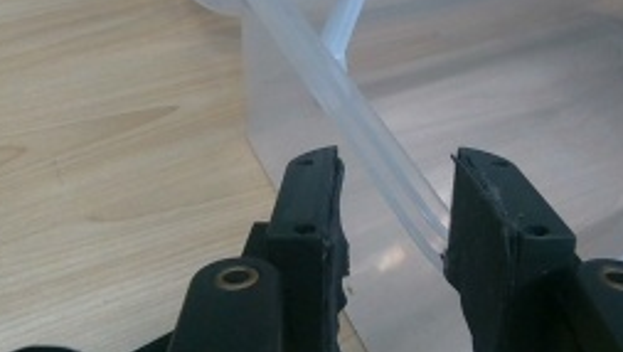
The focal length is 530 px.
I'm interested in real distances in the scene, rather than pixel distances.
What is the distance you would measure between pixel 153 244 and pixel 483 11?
0.899 feet

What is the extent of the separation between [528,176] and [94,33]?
0.250m

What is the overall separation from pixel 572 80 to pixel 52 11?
0.316 m

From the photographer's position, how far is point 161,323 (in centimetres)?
20.7

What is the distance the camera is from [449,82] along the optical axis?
314mm

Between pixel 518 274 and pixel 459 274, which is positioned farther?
pixel 459 274

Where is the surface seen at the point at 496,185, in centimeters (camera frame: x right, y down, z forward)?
(3.2, 0.2, 8.9)

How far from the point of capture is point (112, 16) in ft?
1.040

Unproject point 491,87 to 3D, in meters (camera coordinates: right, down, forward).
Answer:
(0.109, -0.053, 0.315)

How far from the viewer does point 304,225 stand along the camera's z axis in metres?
0.082

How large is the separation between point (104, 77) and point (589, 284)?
26.9 cm

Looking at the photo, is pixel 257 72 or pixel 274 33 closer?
pixel 274 33

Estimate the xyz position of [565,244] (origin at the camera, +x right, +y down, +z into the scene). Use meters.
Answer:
(0.036, 0.010, 0.074)

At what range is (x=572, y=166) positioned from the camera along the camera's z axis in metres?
0.281

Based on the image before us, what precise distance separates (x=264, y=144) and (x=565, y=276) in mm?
190

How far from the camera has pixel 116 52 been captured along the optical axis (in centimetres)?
29.9

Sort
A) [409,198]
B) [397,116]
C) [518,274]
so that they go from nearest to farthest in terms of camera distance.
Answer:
[518,274] < [409,198] < [397,116]

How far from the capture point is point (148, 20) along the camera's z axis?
12.55 inches

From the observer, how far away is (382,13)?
350 millimetres

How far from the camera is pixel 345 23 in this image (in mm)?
163

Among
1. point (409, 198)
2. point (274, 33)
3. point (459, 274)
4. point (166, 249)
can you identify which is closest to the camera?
point (459, 274)

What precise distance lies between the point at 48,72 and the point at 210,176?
10.8 centimetres

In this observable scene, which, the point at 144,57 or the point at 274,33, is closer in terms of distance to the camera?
the point at 274,33
